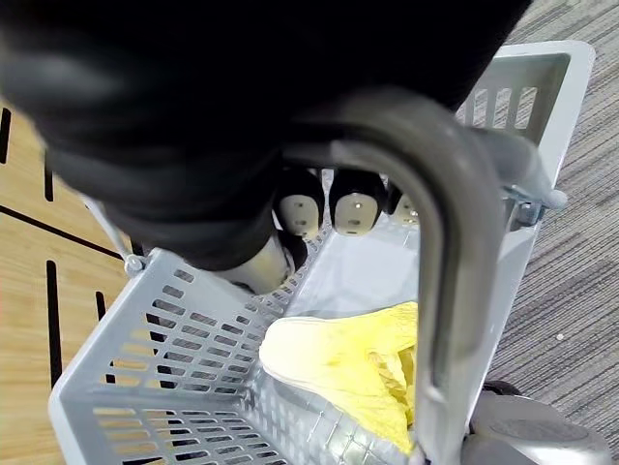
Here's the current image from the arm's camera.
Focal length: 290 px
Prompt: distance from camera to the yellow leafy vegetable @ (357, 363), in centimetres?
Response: About 28.6 cm.

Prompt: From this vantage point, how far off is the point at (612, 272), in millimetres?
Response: About 487 mm.

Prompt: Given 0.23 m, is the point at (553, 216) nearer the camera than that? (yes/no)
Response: No.

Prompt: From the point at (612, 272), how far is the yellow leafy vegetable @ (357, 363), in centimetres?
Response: About 51.9 cm.

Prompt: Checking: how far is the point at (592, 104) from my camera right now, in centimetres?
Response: About 60.9 cm.

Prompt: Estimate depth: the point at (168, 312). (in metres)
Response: About 0.268 m.

